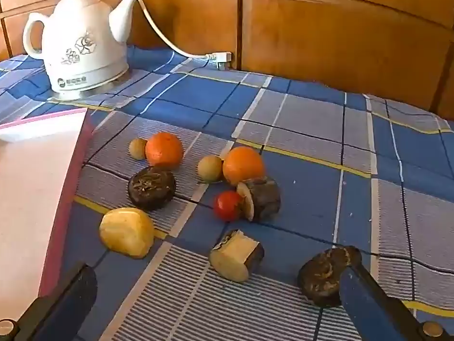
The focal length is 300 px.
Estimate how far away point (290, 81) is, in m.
0.479
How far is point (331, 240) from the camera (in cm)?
24.2
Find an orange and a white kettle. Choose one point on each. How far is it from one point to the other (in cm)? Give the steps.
Orange: pixel (163, 148), depth ≈ 28.6 cm
White kettle: pixel (83, 53), depth ≈ 39.7 cm
Difference across the image ≈ 22.7 cm
Depth difference = 39.7 - 28.6 = 11.1 cm
Straight-line distance = √(difference across the image² + depth difference²) = √(22.7² + 11.1²) = 25.3 cm
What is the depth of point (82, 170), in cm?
30.0
